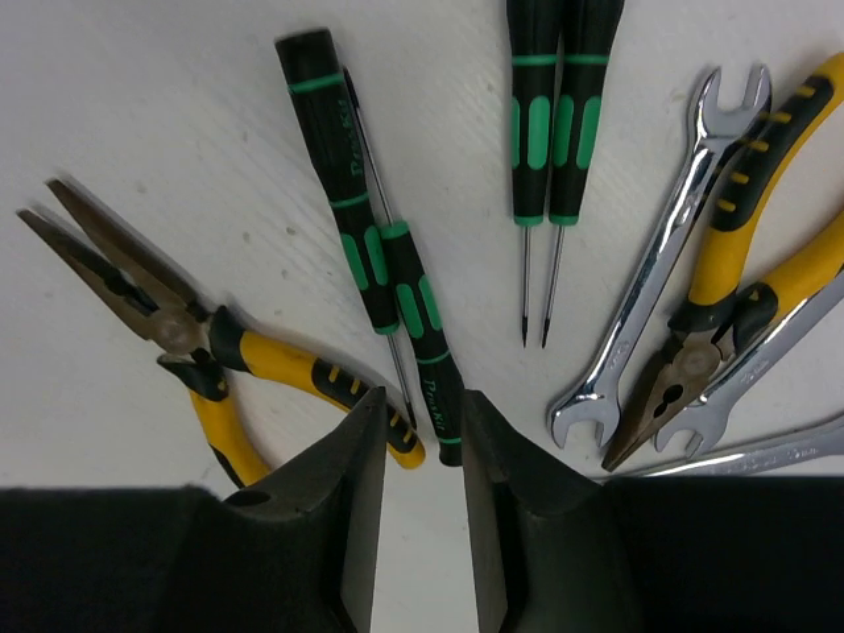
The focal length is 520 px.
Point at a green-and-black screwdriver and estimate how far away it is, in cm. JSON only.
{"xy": [323, 95], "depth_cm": 14.4}
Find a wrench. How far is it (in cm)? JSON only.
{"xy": [716, 131], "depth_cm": 16.4}
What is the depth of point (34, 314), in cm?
18.4
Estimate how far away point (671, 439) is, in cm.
22.0
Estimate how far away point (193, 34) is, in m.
0.148
